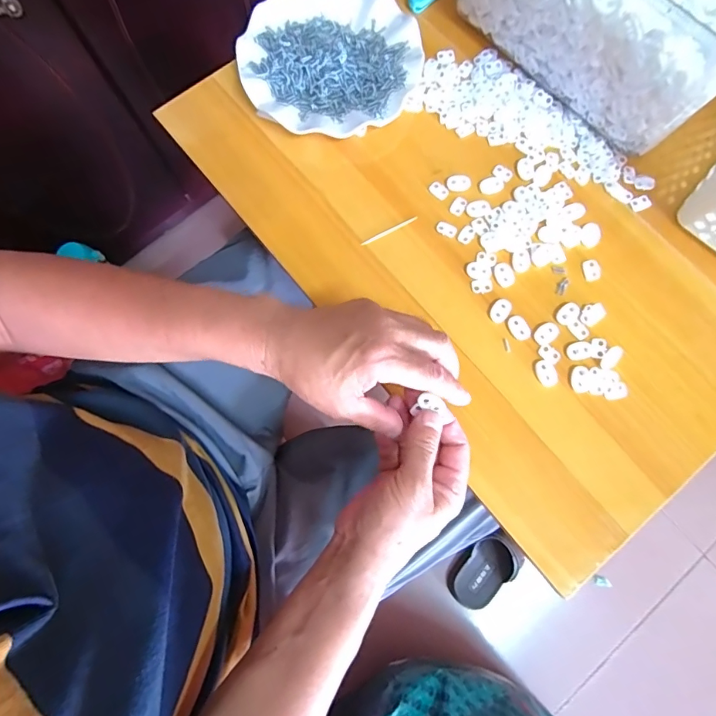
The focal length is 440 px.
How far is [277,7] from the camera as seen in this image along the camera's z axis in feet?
1.528

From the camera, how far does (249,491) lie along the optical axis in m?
0.451

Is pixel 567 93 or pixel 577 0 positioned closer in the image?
pixel 577 0

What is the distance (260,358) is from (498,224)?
0.266m

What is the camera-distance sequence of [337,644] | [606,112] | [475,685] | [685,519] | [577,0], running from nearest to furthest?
[337,644]
[577,0]
[606,112]
[475,685]
[685,519]

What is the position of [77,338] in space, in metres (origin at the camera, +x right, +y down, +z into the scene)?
(-0.211, -0.014, 0.333)

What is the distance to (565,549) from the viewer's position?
35.8 cm

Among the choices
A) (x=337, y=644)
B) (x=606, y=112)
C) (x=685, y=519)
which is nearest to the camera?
(x=337, y=644)

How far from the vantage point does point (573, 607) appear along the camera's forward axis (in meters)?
0.913

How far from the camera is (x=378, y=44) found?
0.469m

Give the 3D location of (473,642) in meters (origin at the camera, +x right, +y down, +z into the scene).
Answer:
(0.196, 0.485, 0.755)

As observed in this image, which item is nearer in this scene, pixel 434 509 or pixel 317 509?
pixel 434 509

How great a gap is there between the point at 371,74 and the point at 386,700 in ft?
2.448

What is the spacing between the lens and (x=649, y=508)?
14.47 inches

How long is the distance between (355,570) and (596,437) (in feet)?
0.783

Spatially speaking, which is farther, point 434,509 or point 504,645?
point 504,645

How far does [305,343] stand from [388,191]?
214 millimetres

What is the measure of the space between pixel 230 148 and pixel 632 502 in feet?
1.608

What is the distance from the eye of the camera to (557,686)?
81.5 cm

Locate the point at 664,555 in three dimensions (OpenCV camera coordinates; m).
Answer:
(0.598, 0.386, 0.865)

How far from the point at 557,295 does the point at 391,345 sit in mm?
202

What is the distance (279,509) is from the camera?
446 mm

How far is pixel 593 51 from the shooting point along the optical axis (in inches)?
15.22
